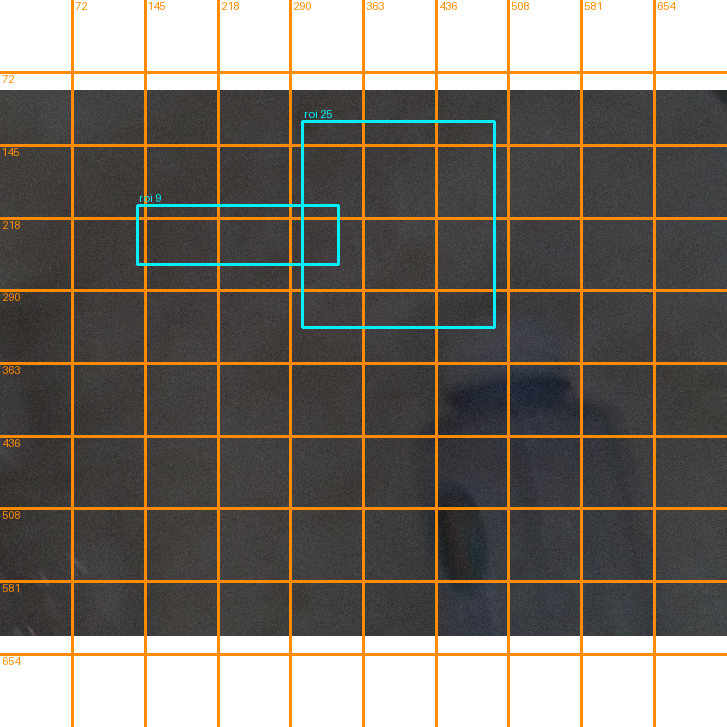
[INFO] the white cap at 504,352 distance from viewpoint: 0.259m.
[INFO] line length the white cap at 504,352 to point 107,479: 0.126m.
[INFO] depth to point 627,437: 0.277m.
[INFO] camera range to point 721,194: 0.301m.
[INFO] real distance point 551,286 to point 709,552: 0.088m.
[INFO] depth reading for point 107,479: 0.283m.
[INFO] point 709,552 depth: 0.266m.
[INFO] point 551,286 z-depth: 0.294m.
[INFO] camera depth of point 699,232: 0.297m.
